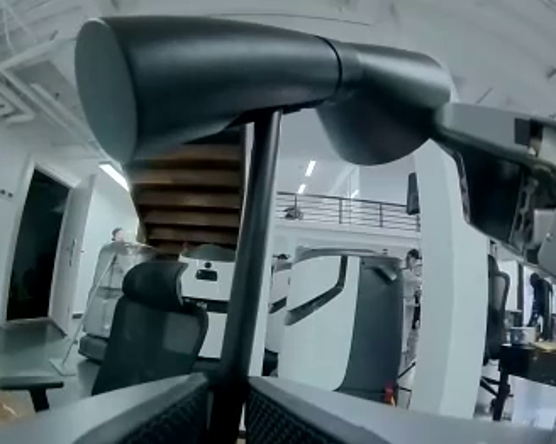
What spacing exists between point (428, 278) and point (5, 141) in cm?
393.1

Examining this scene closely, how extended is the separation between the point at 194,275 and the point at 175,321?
1.070m

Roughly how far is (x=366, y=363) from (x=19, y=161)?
3884 millimetres

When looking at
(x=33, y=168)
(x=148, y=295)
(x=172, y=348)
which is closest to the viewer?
(x=172, y=348)

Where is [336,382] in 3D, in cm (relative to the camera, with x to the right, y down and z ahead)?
(35.1, 86.7, 125.6)

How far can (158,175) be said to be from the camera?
8.116 ft

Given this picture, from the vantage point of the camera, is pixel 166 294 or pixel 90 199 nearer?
pixel 166 294

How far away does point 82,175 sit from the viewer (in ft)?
10.657

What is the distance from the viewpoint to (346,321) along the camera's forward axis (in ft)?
4.490

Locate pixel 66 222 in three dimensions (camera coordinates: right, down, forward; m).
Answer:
(-3.036, -0.065, 2.957)

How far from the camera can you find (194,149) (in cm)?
231.8

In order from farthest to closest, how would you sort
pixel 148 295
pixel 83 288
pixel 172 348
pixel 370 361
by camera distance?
pixel 83 288
pixel 370 361
pixel 148 295
pixel 172 348

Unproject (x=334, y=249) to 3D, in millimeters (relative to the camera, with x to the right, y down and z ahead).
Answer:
(339, 162, 1524)

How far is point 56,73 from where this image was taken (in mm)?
1615

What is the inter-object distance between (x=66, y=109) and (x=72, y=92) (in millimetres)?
233

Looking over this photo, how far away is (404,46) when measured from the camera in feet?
4.855

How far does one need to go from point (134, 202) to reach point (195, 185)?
2.527ft

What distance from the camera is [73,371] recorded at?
1.316 meters

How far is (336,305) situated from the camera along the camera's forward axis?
139.5cm

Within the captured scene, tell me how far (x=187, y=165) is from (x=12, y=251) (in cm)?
231.3

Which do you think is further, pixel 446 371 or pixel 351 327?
pixel 351 327

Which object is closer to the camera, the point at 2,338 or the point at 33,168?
the point at 2,338

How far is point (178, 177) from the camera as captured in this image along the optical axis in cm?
248.7
